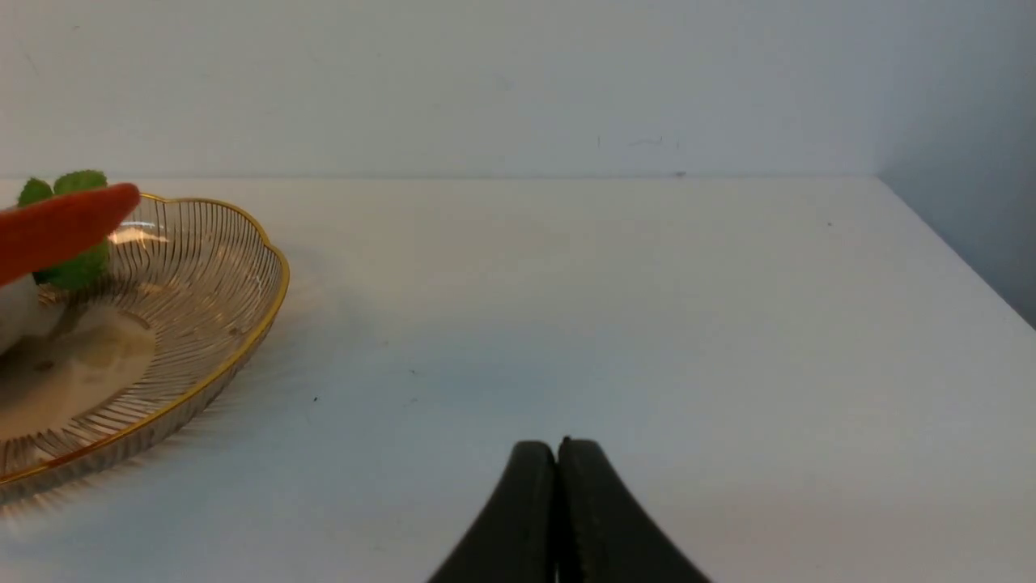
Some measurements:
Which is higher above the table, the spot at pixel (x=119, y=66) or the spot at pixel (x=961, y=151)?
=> The spot at pixel (x=119, y=66).
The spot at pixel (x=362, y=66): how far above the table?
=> Approximately 8.6 cm.
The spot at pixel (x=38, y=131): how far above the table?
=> Approximately 4.0 cm.
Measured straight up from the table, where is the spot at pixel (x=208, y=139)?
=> Approximately 3.2 cm.
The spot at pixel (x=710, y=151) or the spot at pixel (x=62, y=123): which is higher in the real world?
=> The spot at pixel (x=62, y=123).
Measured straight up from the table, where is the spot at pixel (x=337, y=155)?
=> Approximately 1.8 cm.
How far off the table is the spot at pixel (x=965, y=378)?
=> Approximately 0.0 cm.
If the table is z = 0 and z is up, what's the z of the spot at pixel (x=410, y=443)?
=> Approximately 0.0 cm.
